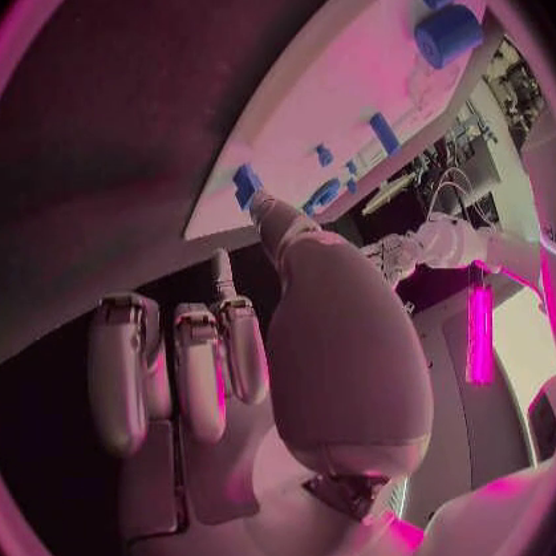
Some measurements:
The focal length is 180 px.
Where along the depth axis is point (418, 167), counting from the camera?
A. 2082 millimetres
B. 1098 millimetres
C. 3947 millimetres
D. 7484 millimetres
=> B
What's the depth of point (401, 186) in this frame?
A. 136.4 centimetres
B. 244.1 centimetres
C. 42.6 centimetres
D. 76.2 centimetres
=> A
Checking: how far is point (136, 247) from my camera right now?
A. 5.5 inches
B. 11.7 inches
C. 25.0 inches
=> A
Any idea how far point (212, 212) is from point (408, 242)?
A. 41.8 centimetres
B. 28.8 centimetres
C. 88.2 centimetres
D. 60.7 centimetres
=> A
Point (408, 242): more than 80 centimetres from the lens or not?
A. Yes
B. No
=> B
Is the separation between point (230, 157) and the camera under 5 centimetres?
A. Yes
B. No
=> B
